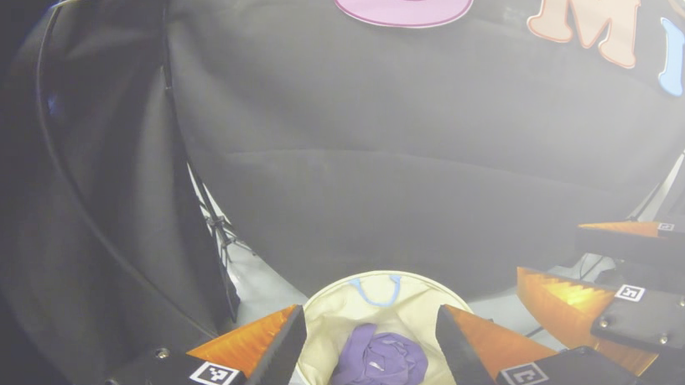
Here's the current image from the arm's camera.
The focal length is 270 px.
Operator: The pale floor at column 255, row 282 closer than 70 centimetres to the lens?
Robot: No
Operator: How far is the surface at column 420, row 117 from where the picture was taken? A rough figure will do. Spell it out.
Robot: Forty-seven centimetres
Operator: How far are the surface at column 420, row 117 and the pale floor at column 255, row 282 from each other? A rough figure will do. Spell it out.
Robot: Eighty-seven centimetres
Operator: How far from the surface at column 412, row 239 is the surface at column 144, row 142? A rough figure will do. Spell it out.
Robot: Sixty-nine centimetres
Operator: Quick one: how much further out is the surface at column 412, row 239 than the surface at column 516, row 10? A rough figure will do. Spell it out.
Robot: Thirty-two centimetres
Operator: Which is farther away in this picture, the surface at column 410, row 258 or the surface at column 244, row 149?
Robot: The surface at column 410, row 258
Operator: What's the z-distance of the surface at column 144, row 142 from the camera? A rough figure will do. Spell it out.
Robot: Forty-nine centimetres
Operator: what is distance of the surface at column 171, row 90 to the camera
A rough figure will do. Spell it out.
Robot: Fifty-one centimetres
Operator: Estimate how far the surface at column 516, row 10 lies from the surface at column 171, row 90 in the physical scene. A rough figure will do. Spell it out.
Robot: Seventy-six centimetres
